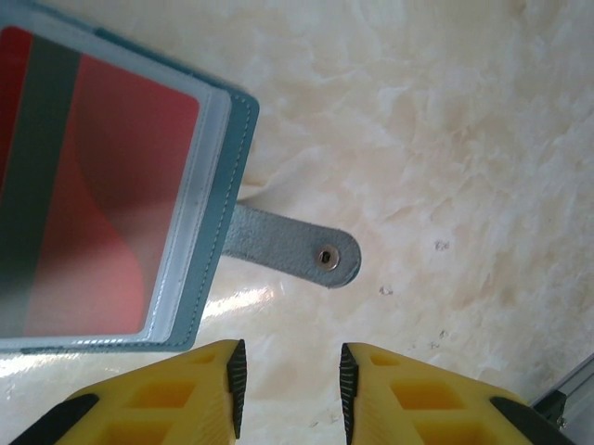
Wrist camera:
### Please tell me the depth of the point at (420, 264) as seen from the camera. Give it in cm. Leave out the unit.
22.7

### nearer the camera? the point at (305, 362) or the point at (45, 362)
point at (45, 362)

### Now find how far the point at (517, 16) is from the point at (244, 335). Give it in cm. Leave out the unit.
24.8

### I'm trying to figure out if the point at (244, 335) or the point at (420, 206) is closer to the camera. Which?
point at (244, 335)

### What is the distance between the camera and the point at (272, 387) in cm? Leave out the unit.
18.3

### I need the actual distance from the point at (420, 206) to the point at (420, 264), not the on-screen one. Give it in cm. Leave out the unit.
3.8

